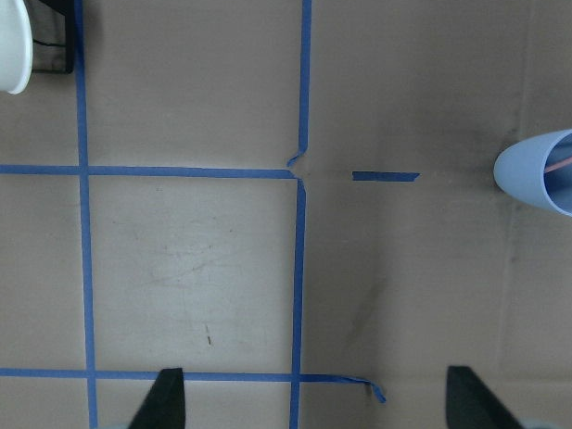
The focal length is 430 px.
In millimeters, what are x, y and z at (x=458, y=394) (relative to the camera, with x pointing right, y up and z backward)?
(54, -57, -135)

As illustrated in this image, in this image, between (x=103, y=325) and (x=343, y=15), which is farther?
(x=103, y=325)

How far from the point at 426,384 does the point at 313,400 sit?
0.14 meters

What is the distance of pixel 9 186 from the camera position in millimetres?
468

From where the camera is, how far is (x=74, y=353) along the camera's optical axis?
0.49m

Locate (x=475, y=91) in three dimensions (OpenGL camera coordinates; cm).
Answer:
(20.3, 13.3, -46.1)

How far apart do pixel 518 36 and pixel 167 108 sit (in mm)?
382

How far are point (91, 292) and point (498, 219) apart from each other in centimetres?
46.6

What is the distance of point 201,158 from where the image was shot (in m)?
0.47

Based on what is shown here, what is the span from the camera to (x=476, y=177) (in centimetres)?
47.3

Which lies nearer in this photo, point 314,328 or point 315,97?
point 315,97

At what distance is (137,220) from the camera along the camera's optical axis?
0.47 meters

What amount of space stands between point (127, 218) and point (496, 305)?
430 mm

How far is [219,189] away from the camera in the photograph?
0.47 metres

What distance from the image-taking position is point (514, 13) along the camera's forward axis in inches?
17.73

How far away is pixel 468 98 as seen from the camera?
1.515 ft

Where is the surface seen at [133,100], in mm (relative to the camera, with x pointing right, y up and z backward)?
(-163, 122, -458)

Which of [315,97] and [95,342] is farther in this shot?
[95,342]

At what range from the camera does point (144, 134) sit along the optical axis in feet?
1.52

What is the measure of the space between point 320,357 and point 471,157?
283 mm
